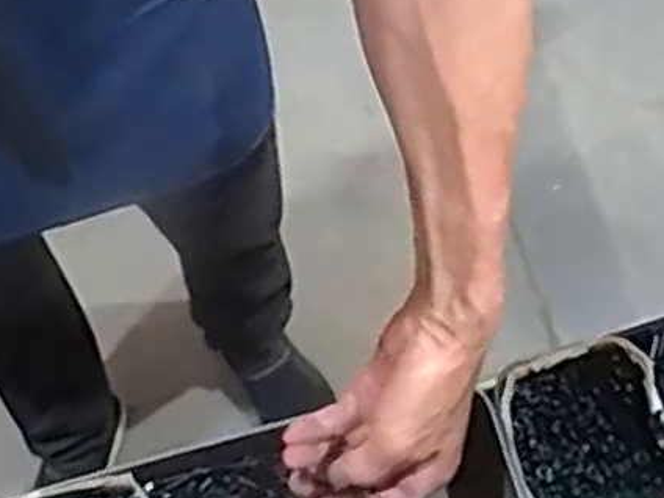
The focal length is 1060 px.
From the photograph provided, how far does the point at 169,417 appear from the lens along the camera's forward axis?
128.9cm

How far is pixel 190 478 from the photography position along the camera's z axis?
670 millimetres

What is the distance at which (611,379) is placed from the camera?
26.32 inches

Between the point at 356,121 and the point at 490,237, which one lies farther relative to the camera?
the point at 356,121

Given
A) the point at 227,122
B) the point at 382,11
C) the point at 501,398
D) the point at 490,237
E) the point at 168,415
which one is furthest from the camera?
the point at 168,415

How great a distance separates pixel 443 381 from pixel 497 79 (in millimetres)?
163

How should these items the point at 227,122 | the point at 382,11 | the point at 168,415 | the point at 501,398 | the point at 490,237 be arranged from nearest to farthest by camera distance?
1. the point at 382,11
2. the point at 490,237
3. the point at 501,398
4. the point at 227,122
5. the point at 168,415

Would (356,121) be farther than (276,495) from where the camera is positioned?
Yes

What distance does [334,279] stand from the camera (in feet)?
4.383

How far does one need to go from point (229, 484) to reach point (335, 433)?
0.337 feet

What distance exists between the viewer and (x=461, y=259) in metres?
0.526

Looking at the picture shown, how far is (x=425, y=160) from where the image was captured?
1.663 ft

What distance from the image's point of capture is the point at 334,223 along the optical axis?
1349mm

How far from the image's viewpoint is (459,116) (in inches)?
18.90

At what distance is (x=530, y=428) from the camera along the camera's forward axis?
0.655 m

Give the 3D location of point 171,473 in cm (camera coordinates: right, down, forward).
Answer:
(-9.9, 13.9, 65.7)

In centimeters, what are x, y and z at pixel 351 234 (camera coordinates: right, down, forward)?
(2.6, -1.8, 134.4)

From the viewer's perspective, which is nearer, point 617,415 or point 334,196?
point 617,415

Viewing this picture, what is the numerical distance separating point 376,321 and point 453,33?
0.880 m

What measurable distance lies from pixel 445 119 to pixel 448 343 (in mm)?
124

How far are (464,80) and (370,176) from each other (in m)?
0.878

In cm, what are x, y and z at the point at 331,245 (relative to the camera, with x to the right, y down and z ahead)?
(0.0, -0.4, 134.3)

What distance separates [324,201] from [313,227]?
0.037 metres
